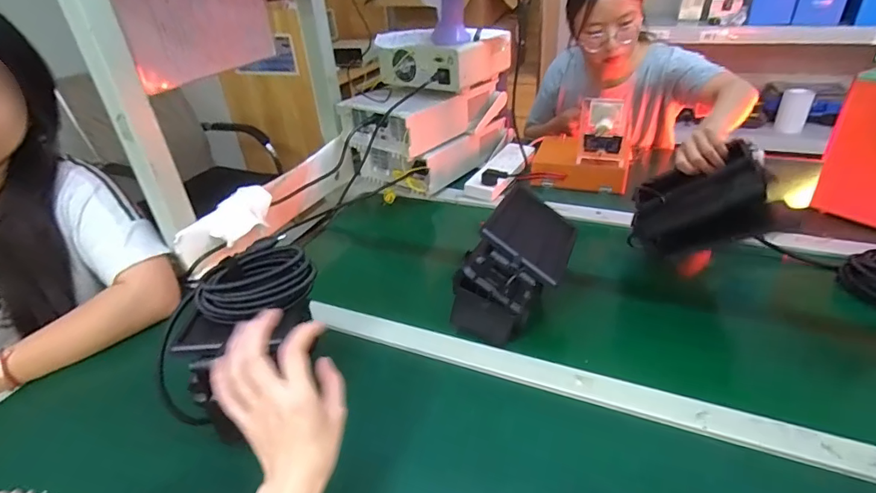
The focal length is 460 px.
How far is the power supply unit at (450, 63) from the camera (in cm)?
107.2
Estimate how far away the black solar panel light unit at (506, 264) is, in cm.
65.8
